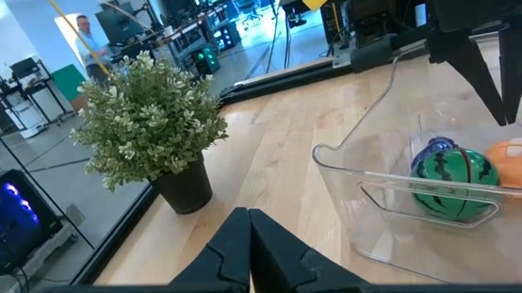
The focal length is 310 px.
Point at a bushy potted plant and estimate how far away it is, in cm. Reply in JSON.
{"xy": [152, 121], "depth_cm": 32.9}
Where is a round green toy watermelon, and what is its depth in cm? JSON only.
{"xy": [460, 165], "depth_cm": 23.9}
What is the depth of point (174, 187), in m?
0.414
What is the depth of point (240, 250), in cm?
7.5
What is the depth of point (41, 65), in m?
4.962
